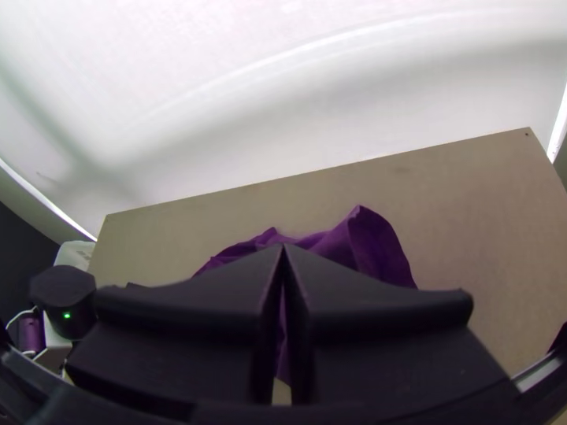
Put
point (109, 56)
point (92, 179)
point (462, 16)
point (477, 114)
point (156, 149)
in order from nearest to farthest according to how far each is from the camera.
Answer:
point (462, 16) → point (109, 56) → point (477, 114) → point (156, 149) → point (92, 179)

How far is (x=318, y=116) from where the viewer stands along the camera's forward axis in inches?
19.19

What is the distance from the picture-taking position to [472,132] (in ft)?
1.560

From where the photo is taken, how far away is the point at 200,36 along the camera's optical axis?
0.350m

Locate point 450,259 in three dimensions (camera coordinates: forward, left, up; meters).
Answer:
(0.340, -0.243, -0.076)

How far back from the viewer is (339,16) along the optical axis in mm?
318

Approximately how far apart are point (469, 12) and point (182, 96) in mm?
542

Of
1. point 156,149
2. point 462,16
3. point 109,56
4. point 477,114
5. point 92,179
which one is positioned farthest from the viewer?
point 92,179

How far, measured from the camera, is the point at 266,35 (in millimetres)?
351

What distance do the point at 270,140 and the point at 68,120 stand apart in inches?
20.26

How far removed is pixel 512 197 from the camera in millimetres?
327

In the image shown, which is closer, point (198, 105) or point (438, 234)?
point (438, 234)

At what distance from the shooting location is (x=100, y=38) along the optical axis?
323 millimetres

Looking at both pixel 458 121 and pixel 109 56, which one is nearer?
pixel 109 56

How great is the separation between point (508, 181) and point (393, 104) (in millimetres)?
261

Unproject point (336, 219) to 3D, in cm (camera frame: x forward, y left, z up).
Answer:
(45.7, -9.0, -1.4)

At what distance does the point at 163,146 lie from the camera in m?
0.570

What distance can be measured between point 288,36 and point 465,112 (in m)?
0.390

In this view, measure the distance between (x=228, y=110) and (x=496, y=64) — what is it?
0.540 m

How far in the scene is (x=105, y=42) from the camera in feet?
1.095

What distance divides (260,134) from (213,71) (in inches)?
6.58

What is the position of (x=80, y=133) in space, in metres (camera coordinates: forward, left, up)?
(0.524, 0.519, 0.183)

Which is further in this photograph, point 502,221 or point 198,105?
point 198,105
